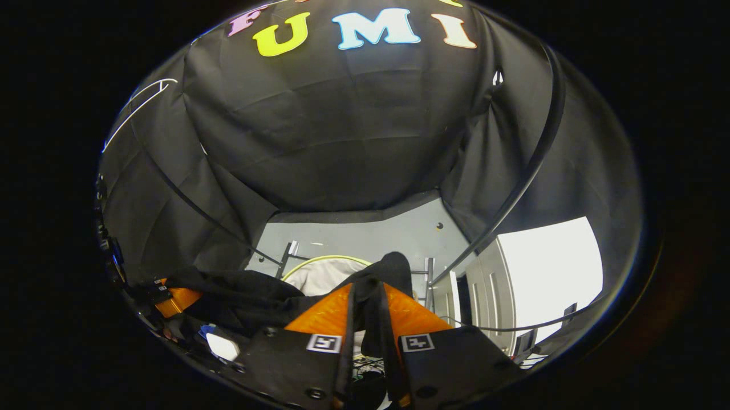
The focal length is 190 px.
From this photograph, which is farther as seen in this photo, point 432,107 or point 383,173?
point 383,173

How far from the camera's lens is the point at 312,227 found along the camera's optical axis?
1.198 metres

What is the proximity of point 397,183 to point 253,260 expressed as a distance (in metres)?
1.181

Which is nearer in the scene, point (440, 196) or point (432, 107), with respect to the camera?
point (432, 107)

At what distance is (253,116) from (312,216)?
0.843 metres

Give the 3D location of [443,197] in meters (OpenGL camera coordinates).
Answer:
(0.520, 0.095, -1.158)

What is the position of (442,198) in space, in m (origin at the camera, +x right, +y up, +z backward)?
(0.519, 0.087, -1.167)

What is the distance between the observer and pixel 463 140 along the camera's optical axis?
0.850m

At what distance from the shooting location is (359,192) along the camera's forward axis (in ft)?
3.532

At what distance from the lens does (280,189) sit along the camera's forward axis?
1004 millimetres

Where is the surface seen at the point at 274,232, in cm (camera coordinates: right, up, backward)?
(-67.4, -19.0, -119.1)

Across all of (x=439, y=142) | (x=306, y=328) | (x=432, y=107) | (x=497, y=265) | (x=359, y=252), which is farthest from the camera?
(x=359, y=252)

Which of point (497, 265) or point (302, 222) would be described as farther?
point (302, 222)

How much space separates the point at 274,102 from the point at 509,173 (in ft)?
3.805

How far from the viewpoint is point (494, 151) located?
0.708 metres

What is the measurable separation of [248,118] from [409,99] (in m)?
0.767

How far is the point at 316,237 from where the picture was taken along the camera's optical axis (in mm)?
1154

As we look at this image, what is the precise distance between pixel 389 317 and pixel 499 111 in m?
0.972

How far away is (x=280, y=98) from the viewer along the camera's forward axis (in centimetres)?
60.2

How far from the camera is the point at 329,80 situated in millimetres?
567

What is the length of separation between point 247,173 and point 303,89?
62.2 cm

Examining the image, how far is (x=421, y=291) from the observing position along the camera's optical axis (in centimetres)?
82.5

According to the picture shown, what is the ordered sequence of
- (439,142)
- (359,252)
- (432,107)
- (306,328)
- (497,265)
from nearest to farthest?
(306,328) < (497,265) < (432,107) < (439,142) < (359,252)
